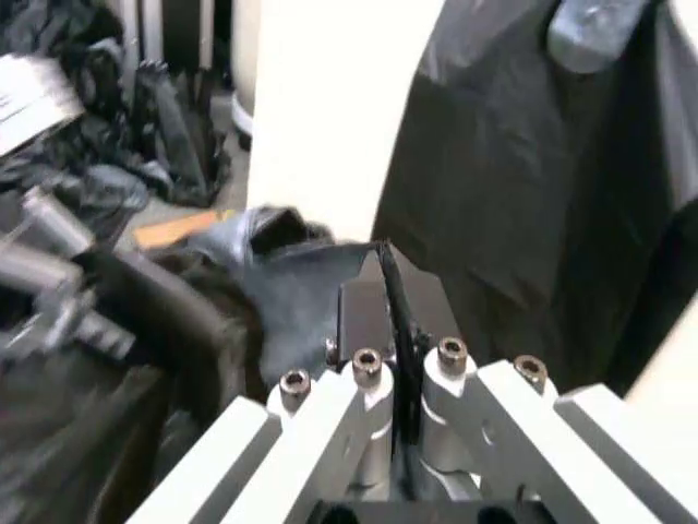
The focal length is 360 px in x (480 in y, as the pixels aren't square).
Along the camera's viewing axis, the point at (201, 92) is 1.05 m out.
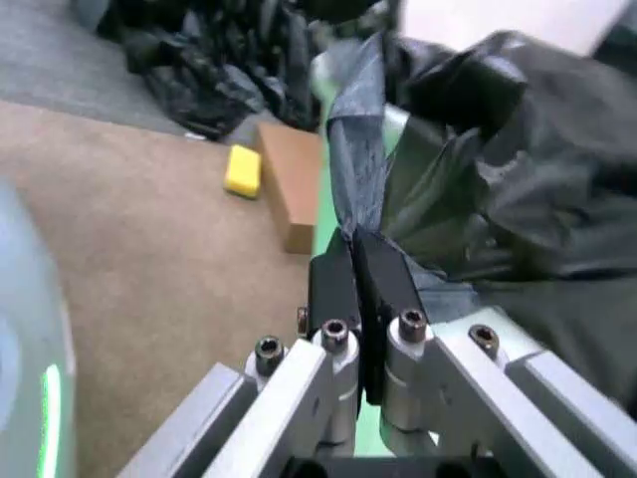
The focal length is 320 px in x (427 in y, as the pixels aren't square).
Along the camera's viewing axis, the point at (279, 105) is 0.95 m out.
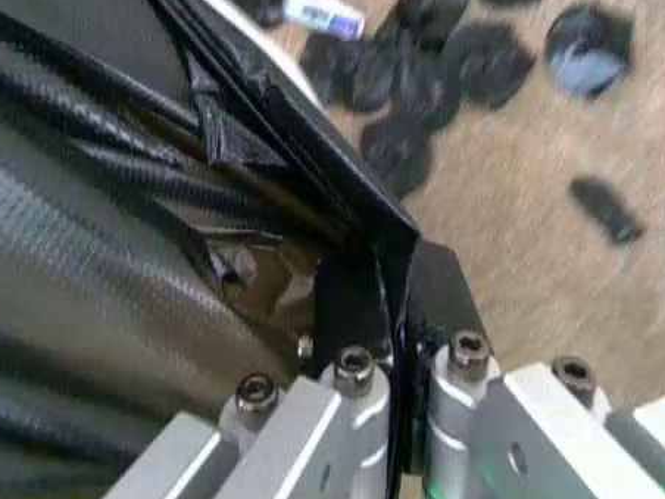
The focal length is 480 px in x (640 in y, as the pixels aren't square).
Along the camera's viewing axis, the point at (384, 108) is 0.44 m out.
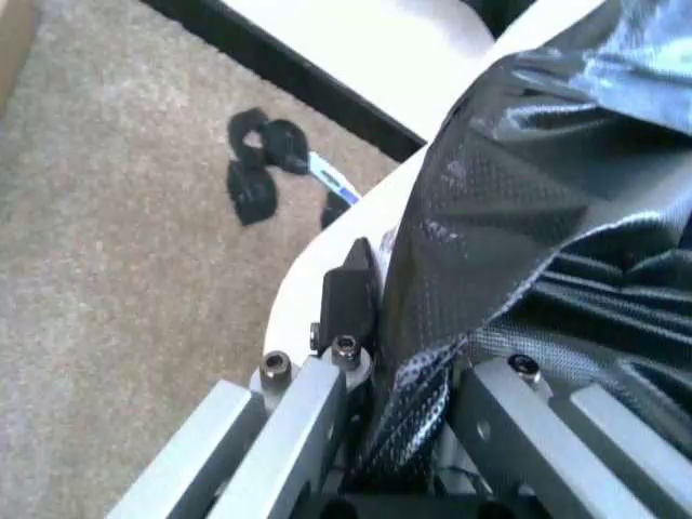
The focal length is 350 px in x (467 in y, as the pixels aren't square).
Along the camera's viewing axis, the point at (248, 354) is 0.38 m out.
